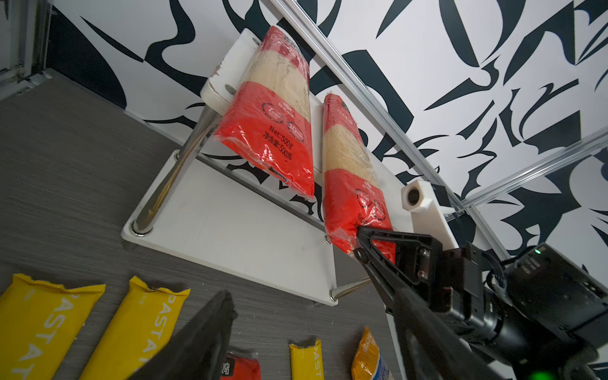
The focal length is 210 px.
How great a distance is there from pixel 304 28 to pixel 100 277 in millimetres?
527

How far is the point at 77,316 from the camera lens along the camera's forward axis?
0.270m

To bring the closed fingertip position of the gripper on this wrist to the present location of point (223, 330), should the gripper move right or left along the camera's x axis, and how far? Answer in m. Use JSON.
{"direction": "left", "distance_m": 0.036}

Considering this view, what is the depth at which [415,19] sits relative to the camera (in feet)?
1.405

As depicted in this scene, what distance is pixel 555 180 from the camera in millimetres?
690

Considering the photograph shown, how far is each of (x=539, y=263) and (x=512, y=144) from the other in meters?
0.671

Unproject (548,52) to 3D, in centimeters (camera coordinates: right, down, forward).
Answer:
(54.7, -28.0, 48.4)

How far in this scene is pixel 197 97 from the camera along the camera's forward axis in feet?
1.649

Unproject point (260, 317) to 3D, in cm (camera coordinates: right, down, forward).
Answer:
(-10.9, 27.8, 46.8)

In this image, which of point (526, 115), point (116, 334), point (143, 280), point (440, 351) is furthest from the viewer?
point (526, 115)

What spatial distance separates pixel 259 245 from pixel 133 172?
0.294 metres

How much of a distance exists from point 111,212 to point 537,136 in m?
1.099

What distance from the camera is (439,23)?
435mm

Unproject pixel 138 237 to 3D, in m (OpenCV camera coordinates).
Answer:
(-0.264, 0.080, 0.328)

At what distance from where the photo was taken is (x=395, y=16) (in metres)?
0.423

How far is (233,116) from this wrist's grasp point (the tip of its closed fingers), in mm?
123

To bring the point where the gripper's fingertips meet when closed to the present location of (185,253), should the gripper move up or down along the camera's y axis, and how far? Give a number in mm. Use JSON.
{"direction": "down", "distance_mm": 63}

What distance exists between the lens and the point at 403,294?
3.53 inches

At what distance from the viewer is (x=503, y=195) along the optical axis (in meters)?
0.777

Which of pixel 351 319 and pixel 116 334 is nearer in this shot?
pixel 116 334

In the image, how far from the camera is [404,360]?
0.282ft

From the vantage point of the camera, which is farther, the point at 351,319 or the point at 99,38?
the point at 351,319

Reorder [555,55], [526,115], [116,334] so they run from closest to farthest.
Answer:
[116,334] < [555,55] < [526,115]

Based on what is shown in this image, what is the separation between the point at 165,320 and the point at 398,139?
62.9 cm

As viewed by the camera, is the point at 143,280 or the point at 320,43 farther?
the point at 320,43

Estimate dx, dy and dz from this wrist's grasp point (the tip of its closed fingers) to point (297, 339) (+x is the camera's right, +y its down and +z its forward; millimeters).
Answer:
(-30, 298, 409)

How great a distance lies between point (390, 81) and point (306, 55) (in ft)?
0.693
